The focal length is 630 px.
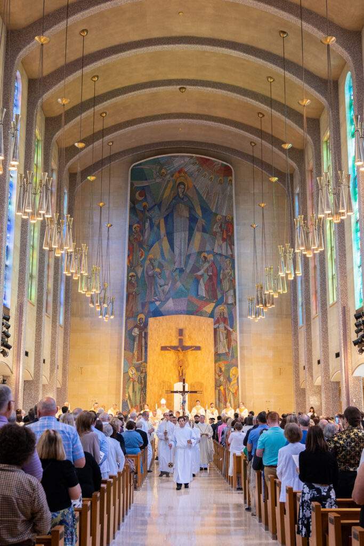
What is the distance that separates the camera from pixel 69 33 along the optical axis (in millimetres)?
18906

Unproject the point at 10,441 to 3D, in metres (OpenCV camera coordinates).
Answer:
(-0.96, 0.94, 3.54)

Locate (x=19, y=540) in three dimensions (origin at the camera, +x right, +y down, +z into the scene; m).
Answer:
(-0.88, 1.45, 3.44)

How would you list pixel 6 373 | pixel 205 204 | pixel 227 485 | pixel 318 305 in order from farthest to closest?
pixel 205 204 → pixel 318 305 → pixel 6 373 → pixel 227 485

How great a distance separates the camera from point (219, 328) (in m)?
27.5

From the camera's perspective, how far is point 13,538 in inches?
134

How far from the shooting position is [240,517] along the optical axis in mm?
10188

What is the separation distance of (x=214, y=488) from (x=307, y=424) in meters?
5.97

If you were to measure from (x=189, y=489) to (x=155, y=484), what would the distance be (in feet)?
4.21

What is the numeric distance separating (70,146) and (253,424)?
16.9 m

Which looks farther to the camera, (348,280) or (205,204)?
(205,204)

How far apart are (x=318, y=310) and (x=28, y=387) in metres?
10.2

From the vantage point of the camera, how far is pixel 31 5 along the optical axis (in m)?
16.8

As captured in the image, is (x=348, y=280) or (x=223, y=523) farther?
(x=348, y=280)

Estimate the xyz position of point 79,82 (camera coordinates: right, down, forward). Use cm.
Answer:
(-356, -660, 2191)

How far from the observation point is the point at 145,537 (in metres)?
8.57

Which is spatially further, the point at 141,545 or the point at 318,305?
the point at 318,305

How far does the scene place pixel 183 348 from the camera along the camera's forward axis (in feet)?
88.3

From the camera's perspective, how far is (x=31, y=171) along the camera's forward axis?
37.1 ft

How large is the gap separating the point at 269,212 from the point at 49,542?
82.0 ft

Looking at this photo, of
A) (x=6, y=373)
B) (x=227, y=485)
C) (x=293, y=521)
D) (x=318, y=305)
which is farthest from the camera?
(x=318, y=305)

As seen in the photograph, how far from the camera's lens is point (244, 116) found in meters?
25.0

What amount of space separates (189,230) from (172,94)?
6431 mm
